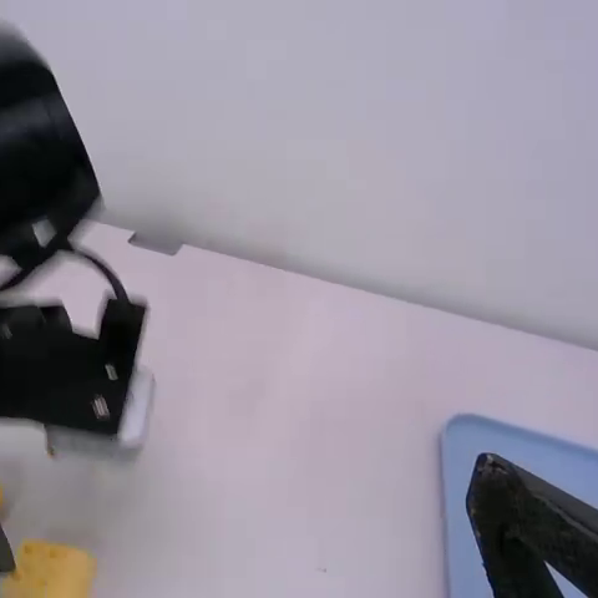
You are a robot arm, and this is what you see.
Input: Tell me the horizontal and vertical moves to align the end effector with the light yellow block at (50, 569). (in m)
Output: Shift 0.108 metres to the left and 0.197 metres down.
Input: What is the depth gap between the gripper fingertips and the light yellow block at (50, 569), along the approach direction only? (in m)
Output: 0.121 metres or so.
